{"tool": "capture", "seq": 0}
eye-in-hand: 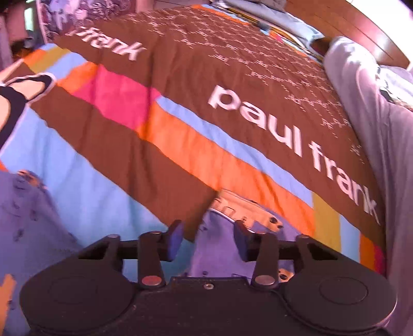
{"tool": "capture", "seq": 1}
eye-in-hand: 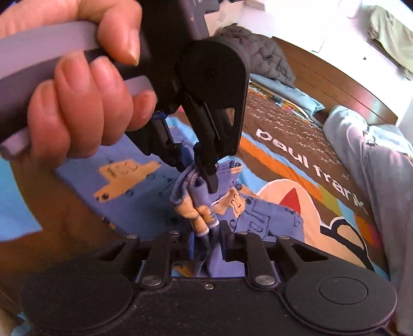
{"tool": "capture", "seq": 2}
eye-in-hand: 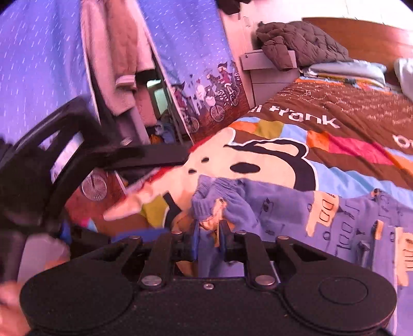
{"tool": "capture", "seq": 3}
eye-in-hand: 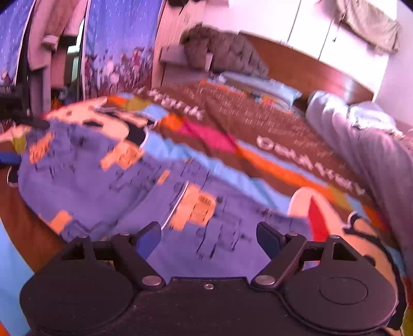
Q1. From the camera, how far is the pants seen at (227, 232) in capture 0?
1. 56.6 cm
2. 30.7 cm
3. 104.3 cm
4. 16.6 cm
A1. 4

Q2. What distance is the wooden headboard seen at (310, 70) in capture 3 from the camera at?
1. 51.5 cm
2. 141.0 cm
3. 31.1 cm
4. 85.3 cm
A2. 2

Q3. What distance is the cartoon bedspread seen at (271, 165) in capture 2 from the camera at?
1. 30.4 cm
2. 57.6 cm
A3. 1

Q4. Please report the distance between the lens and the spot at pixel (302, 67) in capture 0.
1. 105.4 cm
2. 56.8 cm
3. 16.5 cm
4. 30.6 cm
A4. 2

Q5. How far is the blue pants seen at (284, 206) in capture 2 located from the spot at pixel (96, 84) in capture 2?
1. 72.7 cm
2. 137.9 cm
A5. 1

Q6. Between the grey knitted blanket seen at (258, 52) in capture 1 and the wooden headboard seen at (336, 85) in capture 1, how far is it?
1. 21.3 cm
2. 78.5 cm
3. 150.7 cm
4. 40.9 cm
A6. 2

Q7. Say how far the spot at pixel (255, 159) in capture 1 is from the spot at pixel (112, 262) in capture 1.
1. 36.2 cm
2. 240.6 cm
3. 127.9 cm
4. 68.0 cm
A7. 1

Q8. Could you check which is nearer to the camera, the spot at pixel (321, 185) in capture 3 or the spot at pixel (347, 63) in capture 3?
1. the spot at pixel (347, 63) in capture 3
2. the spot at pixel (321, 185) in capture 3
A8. 2

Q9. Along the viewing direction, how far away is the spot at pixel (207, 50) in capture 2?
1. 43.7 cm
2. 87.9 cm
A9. 2

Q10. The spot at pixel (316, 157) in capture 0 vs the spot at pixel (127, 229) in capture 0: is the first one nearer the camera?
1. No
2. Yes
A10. 1

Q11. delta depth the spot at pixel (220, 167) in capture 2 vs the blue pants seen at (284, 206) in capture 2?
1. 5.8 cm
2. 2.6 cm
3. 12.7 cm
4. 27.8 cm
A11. 3

